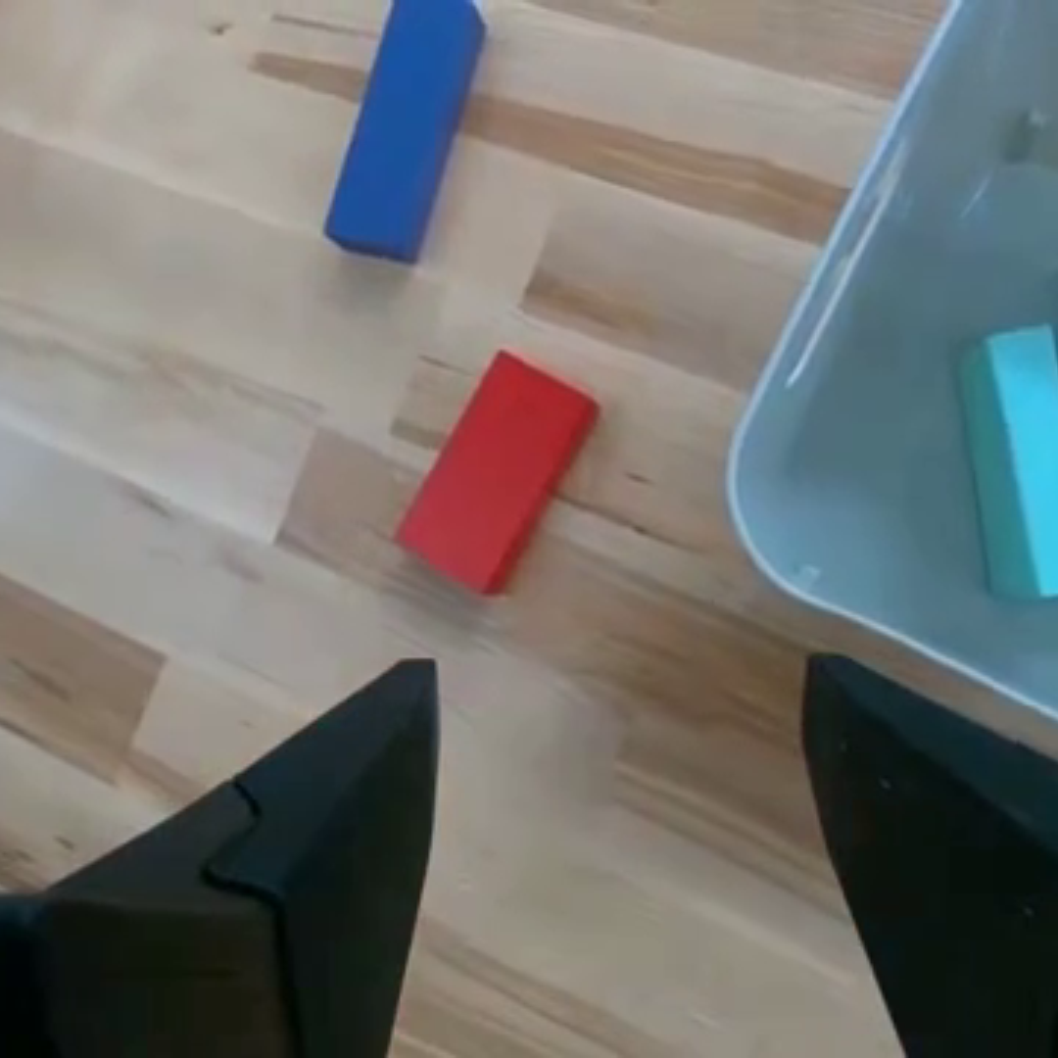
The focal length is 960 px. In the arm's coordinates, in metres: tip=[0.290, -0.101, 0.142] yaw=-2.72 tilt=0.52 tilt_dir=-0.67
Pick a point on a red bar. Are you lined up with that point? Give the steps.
Red bar: at (498, 474)
Going straight down, the gripper lands at: (731, 656)
Gap right in the picture ≈ -0.059 m
Gap up in the picture ≈ 0.049 m
Picture right, in the arm's axes = (cos(yaw), sin(yaw)) = (cos(-2.72), sin(-2.72)) = (-0.912, -0.409)
Picture up, in the arm's axes = (-sin(yaw), cos(yaw)) = (0.409, -0.912)
Move = gap right * picture right + gap up * picture up = -0.059 * (-0.912, -0.409) + 0.049 * (0.409, -0.912) = (0.074, -0.021) m
Target = tip + move = (0.290, -0.101) + (0.074, -0.021) = (0.364, -0.122) m
Length of the move = sqrt(0.074^2 + (-0.021)^2) = 0.077 m
Lined up (within 0.02 m)? 0.077 >= 0.02, so no
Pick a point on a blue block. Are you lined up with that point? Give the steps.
Blue block: at (401, 80)
Going straight down, the gripper lands at: (731, 656)
Gap right in the picture ≈ -0.088 m
Gap up in the picture ≈ 0.165 m
Picture right, in the arm's axes = (cos(yaw), sin(yaw)) = (cos(-2.72), sin(-2.72)) = (-0.912, -0.409)
Picture up, in the arm's axes = (-sin(yaw), cos(yaw)) = (0.409, -0.912)
Move = gap right * picture right + gap up * picture up = -0.088 * (-0.912, -0.409) + 0.165 * (0.409, -0.912) = (0.148, -0.114) m
Target = tip + move = (0.290, -0.101) + (0.148, -0.114) = (0.438, -0.215) m
Length of the move = sqrt(0.148^2 + (-0.114)^2) = 0.187 m
Lined up (within 0.02 m)? 0.187 >= 0.02, so no
